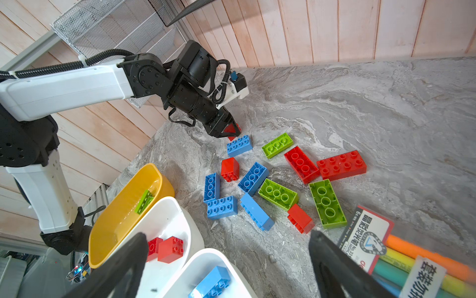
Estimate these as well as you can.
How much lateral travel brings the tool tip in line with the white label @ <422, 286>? 205 mm right.
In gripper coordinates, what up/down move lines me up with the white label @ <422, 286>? 112 mm down.
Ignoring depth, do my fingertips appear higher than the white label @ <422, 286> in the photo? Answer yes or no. Yes.
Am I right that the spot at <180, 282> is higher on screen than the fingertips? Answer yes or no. No.
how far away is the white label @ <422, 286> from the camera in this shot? ~174 mm.
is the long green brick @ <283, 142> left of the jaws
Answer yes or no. No.
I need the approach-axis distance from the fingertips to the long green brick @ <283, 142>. ~272 mm.
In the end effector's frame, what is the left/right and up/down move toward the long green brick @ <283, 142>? 131 mm right / 73 mm down.
